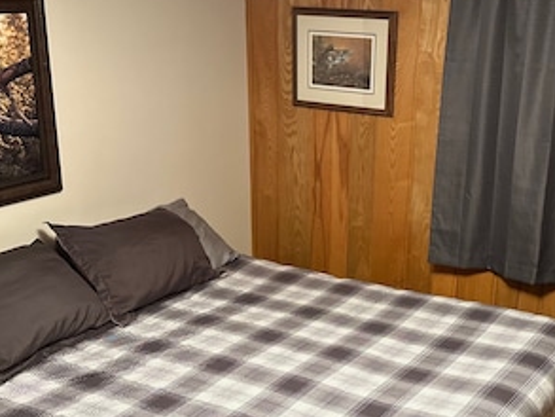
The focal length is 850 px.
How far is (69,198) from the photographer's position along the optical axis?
3402 mm

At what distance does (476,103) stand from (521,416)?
58.5 inches

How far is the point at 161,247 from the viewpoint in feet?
10.8

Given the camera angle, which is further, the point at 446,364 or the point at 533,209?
the point at 533,209

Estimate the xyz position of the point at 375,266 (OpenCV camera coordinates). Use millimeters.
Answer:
(464, 273, 3972)

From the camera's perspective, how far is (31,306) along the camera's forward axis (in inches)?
110

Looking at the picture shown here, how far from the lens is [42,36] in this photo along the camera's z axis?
3.23 meters

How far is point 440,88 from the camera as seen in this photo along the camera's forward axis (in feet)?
11.8

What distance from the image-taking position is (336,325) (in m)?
3.03

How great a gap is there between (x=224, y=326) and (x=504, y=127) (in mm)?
1383

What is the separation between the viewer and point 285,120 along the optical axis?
4.11 m

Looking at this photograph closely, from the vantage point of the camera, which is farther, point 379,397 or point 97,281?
point 97,281

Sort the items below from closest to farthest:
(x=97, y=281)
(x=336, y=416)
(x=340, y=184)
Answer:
(x=336, y=416), (x=97, y=281), (x=340, y=184)

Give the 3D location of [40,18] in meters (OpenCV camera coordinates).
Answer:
(-0.84, -0.67, 3.22)

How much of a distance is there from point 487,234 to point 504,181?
0.80 ft

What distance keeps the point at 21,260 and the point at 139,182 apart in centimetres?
84

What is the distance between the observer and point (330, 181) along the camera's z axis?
4017 mm

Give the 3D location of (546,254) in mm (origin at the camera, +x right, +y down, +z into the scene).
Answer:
(1096, 188, 3407)

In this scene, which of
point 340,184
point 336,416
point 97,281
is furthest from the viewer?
point 340,184

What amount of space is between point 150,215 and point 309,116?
0.97 meters

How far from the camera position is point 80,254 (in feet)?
10.2

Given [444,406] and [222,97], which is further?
[222,97]

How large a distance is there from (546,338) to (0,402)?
1.76 meters
